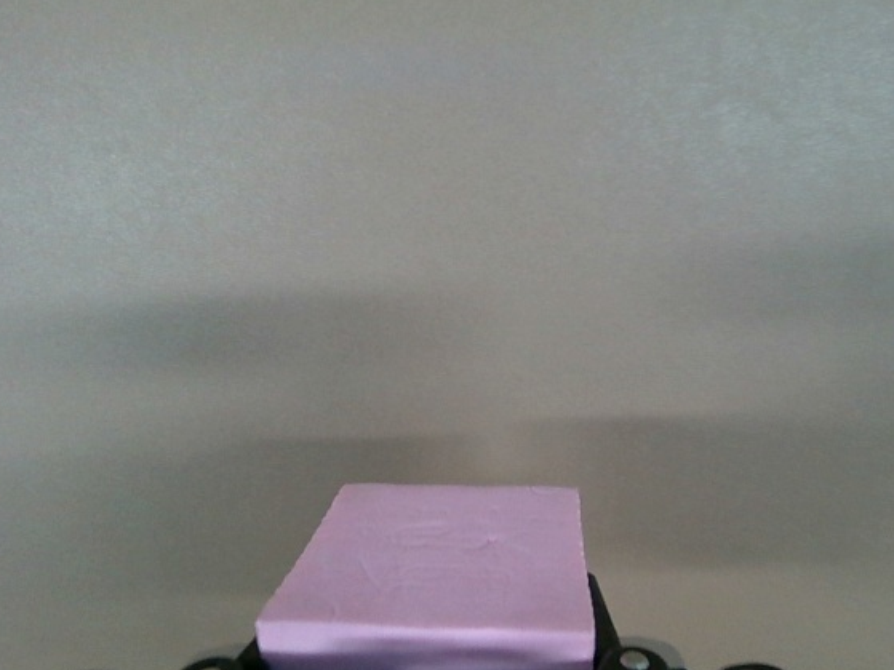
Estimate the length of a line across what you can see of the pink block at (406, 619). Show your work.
Physical size ≈ 6.1 cm
Endpoints: (258, 619), (592, 619)
Apparent size = 592 − 258 = 334 px
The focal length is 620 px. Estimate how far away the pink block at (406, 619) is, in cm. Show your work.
Depth = focal length × physical size / apparent size = 620 × 6.1 / 334 = 11.3 cm
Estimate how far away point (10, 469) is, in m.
0.278
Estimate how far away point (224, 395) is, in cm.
26.5
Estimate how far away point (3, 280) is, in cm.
25.6
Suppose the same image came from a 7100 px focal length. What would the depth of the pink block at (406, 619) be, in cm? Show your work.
Depth = focal length × physical size / apparent size = 7100 × 6.1 / 334 = 129.7 cm
